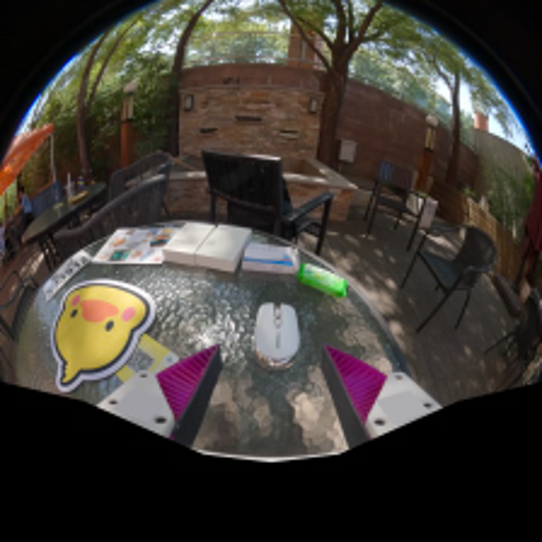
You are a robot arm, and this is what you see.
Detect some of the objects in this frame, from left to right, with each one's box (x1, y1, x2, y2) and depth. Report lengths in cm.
- black outdoor table: [15, 261, 409, 460], 19.5 cm
- black patio chair: [53, 174, 167, 261], 67.6 cm
- sticker sheet: [92, 227, 179, 264], 41.7 cm
- white box: [162, 223, 215, 266], 38.0 cm
- white box: [196, 225, 252, 271], 39.5 cm
- black patio chair: [201, 150, 334, 254], 84.3 cm
- white box: [242, 242, 300, 273], 39.8 cm
- white computer mouse: [254, 302, 300, 368], 25.6 cm
- green plastic package: [298, 264, 348, 298], 36.9 cm
- white box: [339, 140, 356, 162], 356.9 cm
- black patio chair: [363, 160, 426, 249], 356.9 cm
- white box: [365, 373, 440, 438], 6.8 cm

